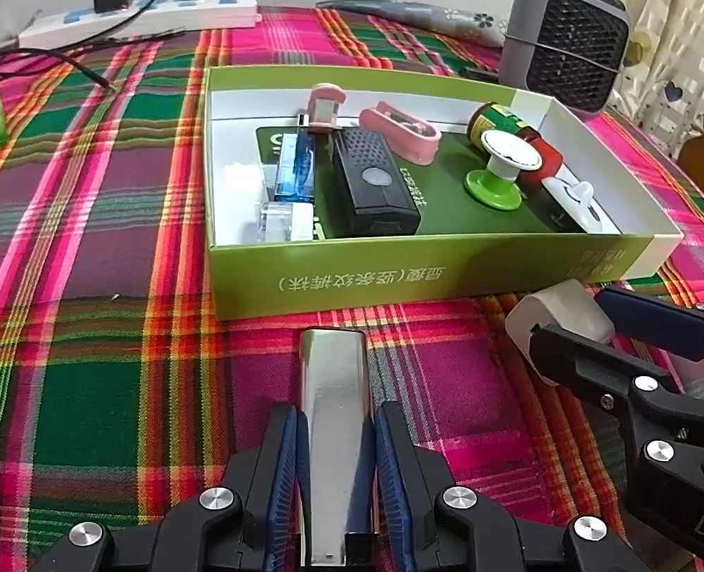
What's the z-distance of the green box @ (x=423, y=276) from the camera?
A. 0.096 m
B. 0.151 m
B
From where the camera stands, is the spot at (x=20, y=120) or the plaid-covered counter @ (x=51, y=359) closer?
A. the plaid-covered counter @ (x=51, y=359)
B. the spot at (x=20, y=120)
A
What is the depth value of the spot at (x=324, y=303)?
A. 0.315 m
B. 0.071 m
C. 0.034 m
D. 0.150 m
D
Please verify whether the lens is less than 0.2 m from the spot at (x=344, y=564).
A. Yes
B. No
A
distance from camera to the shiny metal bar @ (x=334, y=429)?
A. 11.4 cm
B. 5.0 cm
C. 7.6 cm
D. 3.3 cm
A
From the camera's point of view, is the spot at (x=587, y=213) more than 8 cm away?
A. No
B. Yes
B
